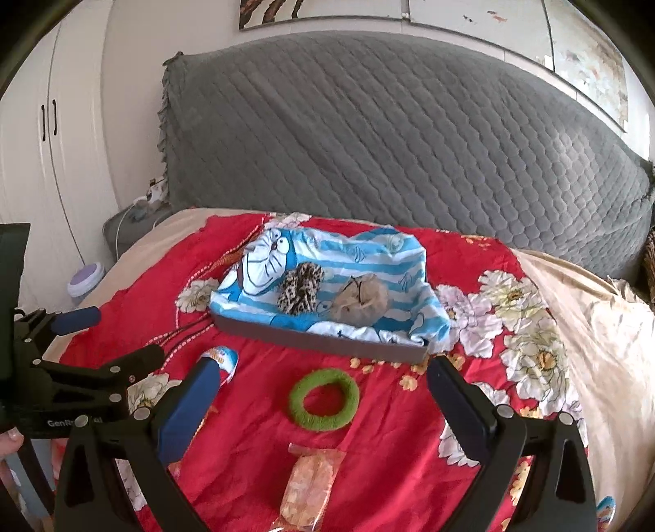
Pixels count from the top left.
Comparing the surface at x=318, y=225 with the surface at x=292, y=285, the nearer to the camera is the surface at x=292, y=285.
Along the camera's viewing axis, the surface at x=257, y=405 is 10.4 in out.
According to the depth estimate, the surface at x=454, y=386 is 3.2 in from the camera.
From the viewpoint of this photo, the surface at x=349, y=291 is 13.6 in away.
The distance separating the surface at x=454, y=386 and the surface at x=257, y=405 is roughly 9.6 in.
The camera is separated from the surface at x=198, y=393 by 3.3 in.
